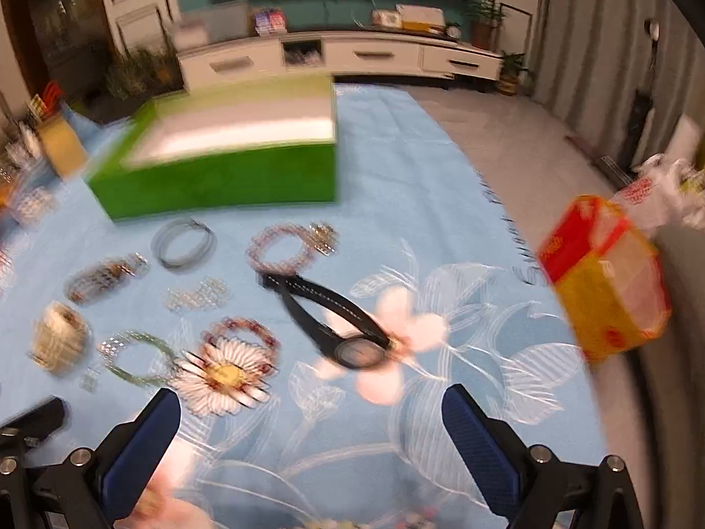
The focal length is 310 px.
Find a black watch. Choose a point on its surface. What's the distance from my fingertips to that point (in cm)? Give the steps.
Where the fingertips would meet: pixel (315, 385), depth ≈ 12.9 cm
Black watch: pixel (356, 352), depth ≈ 19.7 cm
Ahead = object depth - fingertip depth = 19.7 - 12.9 = 6.8 cm
Right of the fingertips ≈ 2.7 cm
Down from the fingertips ≈ -0.2 cm
Straight-line distance = √(ahead² + right² + down²) = √(6.8² + 2.7² + (-0.2)²) = 7.3 cm
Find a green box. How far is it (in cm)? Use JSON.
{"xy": [192, 143], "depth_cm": 40.2}
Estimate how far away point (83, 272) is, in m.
0.278
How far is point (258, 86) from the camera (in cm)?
36.1
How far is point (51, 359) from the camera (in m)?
0.191
